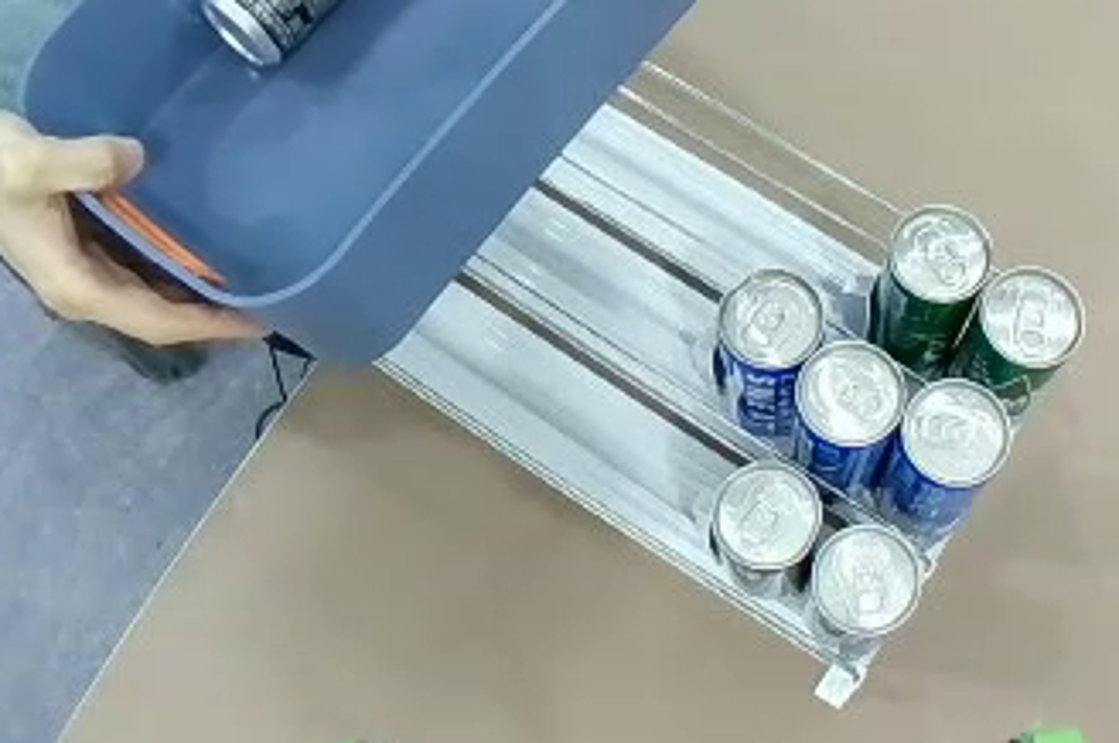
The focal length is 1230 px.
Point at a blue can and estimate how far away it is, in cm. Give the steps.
Position in the image: (847, 386)
Opposite edges: (796, 415), (902, 415)
Span in the image = 902 − 796 = 106 px
Actual span ≈ 4.9 cm
Distance from the camera = focal length × actual span / span in the image = 1230 × 4.9 / 106 = 56.9 cm
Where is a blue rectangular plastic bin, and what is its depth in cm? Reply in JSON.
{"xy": [325, 189], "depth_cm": 53.5}
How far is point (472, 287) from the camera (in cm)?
73.8
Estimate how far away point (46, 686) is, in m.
1.54
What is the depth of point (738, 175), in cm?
75.5
